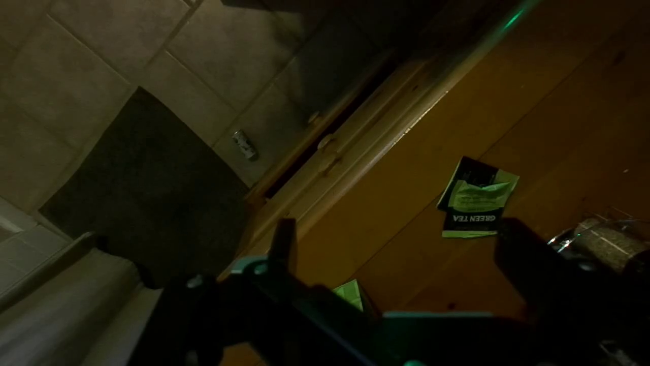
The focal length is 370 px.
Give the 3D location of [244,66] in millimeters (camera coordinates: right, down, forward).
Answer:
(-258, -370, 1162)

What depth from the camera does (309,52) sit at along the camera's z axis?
45.37 inches

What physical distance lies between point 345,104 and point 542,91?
1.752ft

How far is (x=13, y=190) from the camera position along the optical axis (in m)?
1.272

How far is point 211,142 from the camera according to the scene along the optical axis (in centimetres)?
122.9

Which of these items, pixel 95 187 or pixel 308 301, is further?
pixel 95 187

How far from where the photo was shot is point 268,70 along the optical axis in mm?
1166

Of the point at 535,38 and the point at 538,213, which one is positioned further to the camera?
the point at 538,213

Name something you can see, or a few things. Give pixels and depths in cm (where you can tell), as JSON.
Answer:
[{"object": "green box", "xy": [350, 294]}, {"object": "green sachets", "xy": [477, 203], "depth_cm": 42.8}]

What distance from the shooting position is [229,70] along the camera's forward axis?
3.819ft

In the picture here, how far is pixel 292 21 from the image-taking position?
44.29 inches

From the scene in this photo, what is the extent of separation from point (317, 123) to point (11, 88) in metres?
0.997

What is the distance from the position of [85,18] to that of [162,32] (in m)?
0.223

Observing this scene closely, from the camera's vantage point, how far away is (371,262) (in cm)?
44.9

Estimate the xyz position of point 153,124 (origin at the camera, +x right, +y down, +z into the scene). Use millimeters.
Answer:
(-559, -196, 1201)

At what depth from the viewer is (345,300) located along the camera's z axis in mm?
94

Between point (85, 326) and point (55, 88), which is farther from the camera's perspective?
point (55, 88)

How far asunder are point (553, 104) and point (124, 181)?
1.257 meters
